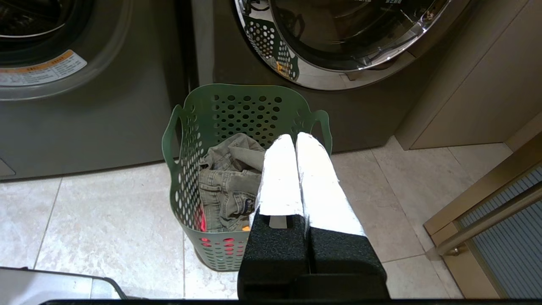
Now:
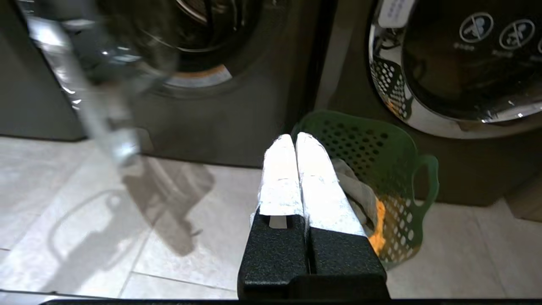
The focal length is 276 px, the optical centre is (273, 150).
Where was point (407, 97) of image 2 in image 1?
[292, 57]
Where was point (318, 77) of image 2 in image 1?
[193, 48]
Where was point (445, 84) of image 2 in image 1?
[323, 37]
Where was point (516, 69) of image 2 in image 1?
[380, 14]
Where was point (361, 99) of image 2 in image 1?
[246, 66]
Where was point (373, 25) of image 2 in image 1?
out of view
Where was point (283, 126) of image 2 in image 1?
[172, 111]
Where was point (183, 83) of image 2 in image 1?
[18, 81]
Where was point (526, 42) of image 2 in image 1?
out of view
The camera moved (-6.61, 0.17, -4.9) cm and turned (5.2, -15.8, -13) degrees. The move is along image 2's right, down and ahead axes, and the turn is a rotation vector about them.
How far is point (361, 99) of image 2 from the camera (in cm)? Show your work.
Match in image 1: (246, 66)
Lens distortion: small
Corrected for the turn = (246, 66) rotated by (-5.2, 15.8, 13) degrees = (339, 96)
Disparity in x = 339 - 361 = -22 px
Pixels from centre = 339 - 273 = 66 px
Depth = (focal length × move right - pixels from centre × move ahead) / disparity = (276 × (-6.61) - 66 × (-4.9)) / (-22) = (-1824.36 - (-323.4)) / (-22) = -1500.96 / (-22) = 68.2 cm
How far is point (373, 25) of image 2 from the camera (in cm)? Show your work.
Match in image 1: out of view, so can't triangulate
Estimated depth ≈ 53.6 cm
